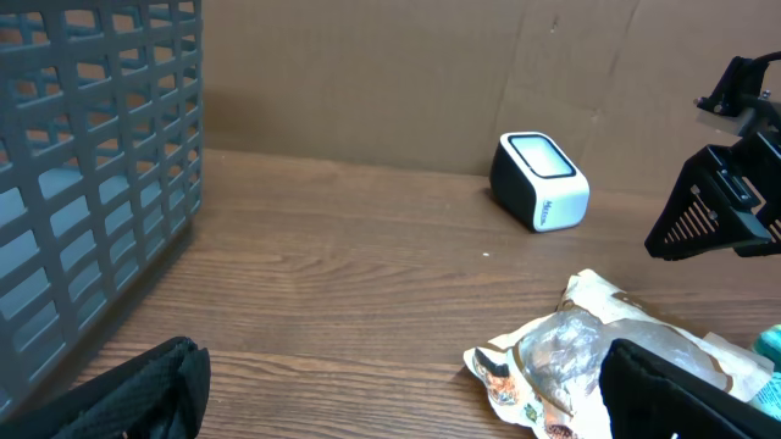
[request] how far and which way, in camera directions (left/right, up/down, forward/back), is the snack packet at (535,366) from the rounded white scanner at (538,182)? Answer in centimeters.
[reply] 7.3 to the left, 15.1 down and 18.9 back
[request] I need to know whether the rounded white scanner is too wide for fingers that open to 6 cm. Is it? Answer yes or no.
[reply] Yes.
